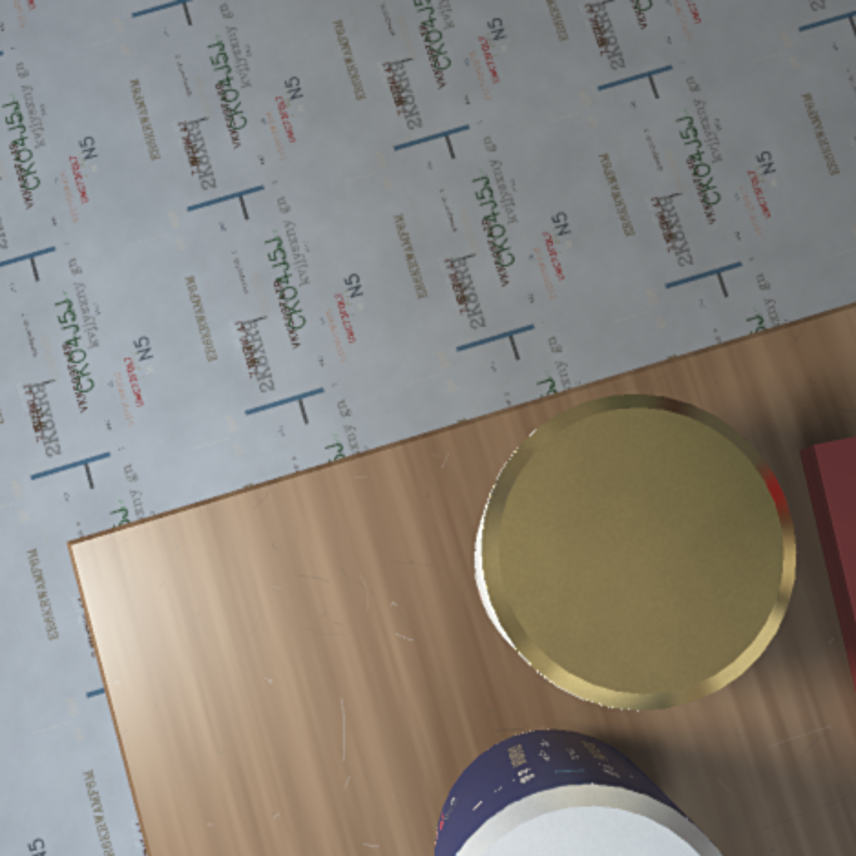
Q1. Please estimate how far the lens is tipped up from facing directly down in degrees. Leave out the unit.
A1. 8

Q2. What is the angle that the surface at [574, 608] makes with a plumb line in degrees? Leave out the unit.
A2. 90

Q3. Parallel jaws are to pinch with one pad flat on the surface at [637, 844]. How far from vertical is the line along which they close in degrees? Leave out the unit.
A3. 0

